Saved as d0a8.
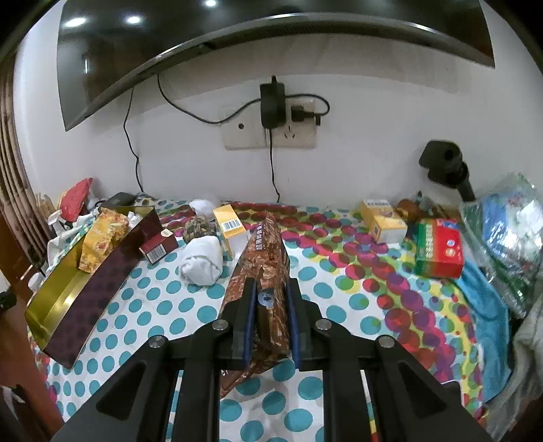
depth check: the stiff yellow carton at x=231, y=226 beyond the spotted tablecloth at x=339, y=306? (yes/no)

Yes

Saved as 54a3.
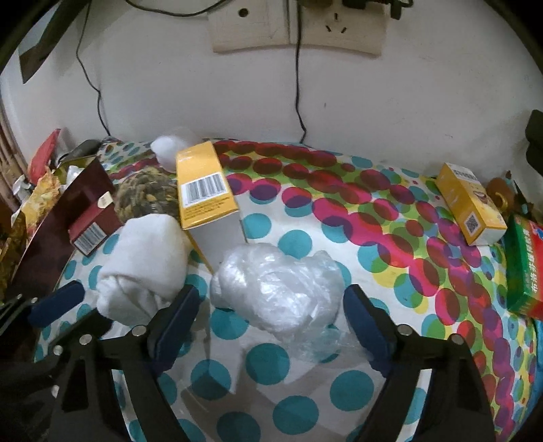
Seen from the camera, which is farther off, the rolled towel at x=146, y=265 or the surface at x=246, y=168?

The surface at x=246, y=168

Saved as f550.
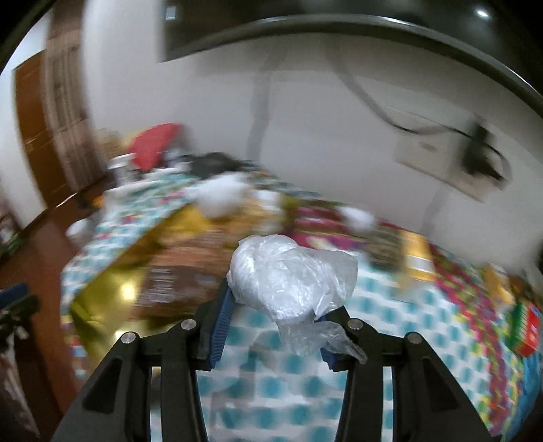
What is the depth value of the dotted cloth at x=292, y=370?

Roughly 175mm

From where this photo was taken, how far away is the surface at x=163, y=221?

Roughly 267mm

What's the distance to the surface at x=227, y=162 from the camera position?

Roughly 476mm

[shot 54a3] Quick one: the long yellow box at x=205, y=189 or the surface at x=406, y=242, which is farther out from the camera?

The surface at x=406, y=242

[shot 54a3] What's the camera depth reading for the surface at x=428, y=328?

Roughly 94mm

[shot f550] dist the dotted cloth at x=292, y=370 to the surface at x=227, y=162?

Roughly 446mm

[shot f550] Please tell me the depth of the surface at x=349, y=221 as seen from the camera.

Roughly 312mm

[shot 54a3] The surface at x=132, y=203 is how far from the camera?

Roughly 119mm

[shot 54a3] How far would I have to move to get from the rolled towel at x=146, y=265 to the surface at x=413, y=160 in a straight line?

Roughly 262mm

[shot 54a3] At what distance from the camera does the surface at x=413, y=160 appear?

Roughly 186mm

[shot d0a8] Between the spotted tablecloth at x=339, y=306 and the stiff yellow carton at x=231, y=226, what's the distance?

Roughly 174mm

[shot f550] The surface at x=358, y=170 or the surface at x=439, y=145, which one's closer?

The surface at x=439, y=145

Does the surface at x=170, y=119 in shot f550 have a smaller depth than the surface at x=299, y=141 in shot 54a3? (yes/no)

No

